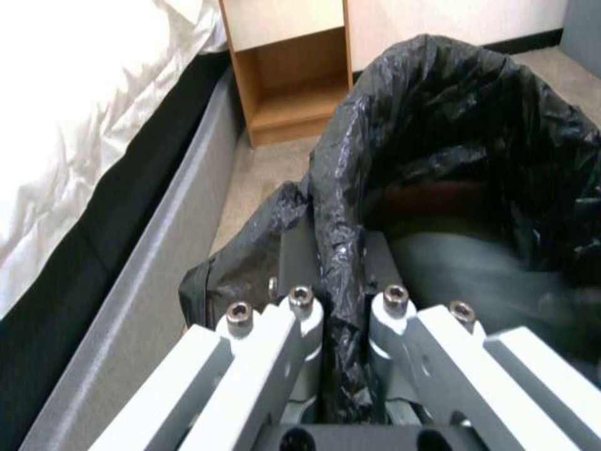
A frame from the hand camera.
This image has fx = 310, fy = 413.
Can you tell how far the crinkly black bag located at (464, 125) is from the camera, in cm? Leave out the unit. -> 17.0
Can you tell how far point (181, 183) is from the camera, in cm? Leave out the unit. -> 74.0
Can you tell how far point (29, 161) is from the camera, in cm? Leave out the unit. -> 36.3
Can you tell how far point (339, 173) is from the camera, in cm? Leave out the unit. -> 11.4
